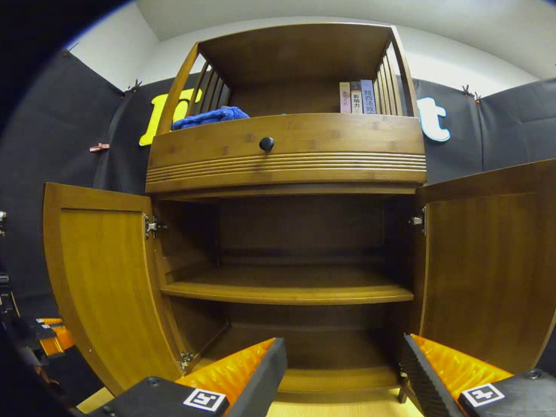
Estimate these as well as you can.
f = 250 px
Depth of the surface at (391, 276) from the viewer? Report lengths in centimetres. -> approximately 53.4 cm
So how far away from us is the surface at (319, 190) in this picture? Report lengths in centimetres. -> approximately 42.1 cm
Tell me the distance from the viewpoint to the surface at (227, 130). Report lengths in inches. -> approximately 17.8 in
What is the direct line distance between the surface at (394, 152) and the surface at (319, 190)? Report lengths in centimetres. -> approximately 15.8 cm
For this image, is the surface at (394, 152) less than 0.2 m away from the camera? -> no
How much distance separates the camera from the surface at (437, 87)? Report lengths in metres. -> approximately 0.955 m
